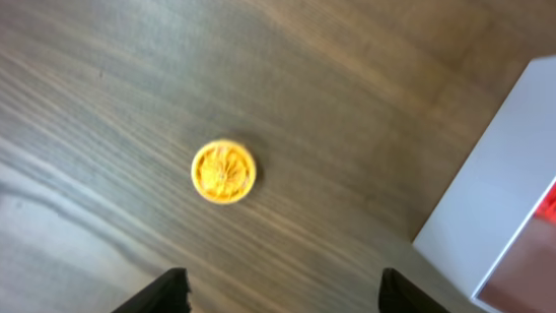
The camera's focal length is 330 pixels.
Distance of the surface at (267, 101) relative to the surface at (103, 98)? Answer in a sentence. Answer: Going straight from the surface at (103, 98) to the surface at (267, 101) covers 13.4 centimetres.
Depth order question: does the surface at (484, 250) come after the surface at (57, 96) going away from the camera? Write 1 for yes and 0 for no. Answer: 0
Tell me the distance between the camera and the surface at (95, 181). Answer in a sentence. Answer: From the viewpoint of this photo, the surface at (95, 181) is 28.5 centimetres away.
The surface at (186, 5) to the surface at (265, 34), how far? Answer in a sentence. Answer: Going straight from the surface at (186, 5) to the surface at (265, 34) covers 6.6 centimetres.
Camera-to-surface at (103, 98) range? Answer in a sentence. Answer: The depth at the surface at (103, 98) is 27.5 centimetres.
